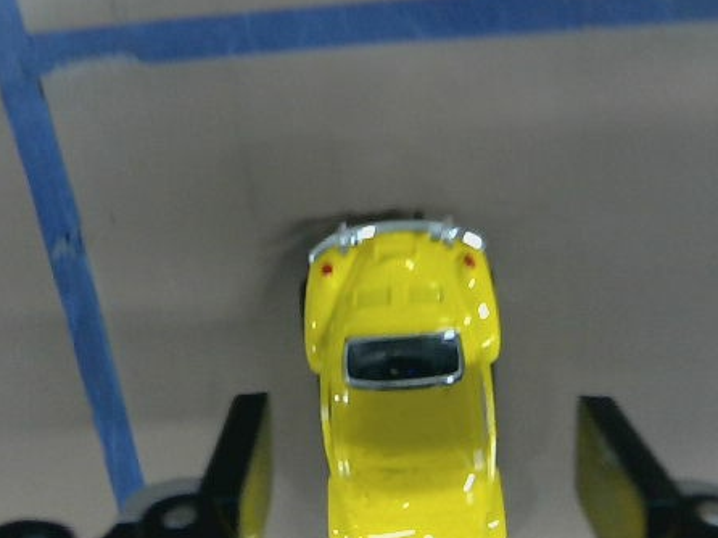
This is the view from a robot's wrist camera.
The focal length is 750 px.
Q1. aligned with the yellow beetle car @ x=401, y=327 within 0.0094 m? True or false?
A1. false

